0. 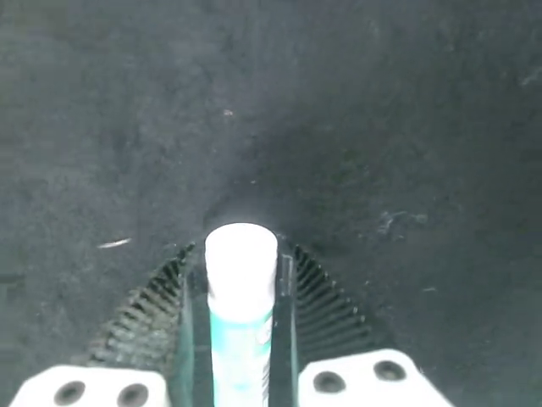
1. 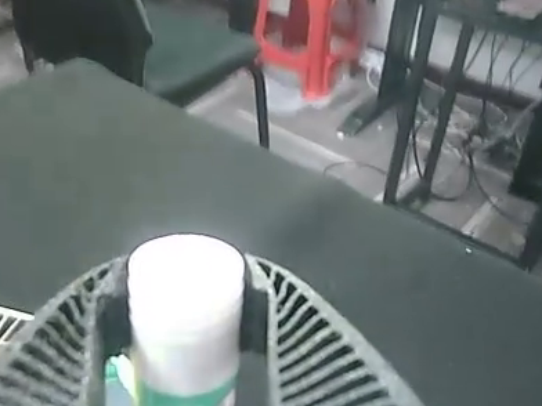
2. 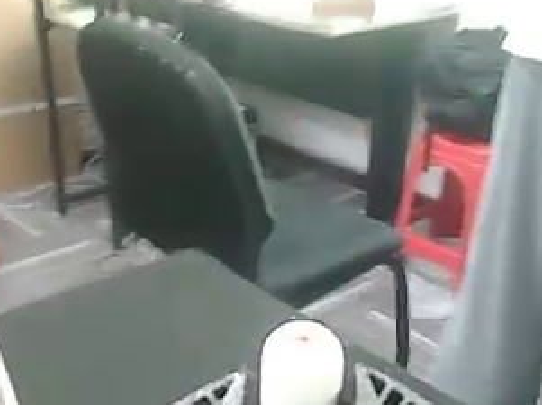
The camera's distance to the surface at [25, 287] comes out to 203.8 cm.
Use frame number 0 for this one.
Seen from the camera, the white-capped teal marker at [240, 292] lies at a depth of 11.6 cm.
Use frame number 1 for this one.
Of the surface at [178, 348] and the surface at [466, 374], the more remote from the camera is the surface at [466, 374].
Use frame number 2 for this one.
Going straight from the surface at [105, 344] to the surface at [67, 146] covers 194.2 cm.
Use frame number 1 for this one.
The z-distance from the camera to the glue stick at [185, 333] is 11.3 cm.
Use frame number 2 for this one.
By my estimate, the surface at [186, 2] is 207.2 cm from the camera.
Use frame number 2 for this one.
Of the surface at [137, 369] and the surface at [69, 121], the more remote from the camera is the surface at [69, 121].
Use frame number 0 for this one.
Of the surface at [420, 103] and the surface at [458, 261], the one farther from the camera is the surface at [458, 261].
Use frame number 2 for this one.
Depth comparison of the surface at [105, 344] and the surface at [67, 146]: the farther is the surface at [67, 146].
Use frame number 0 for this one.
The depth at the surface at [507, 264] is 13.2 cm.
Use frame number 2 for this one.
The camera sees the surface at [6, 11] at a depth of 237.1 cm.
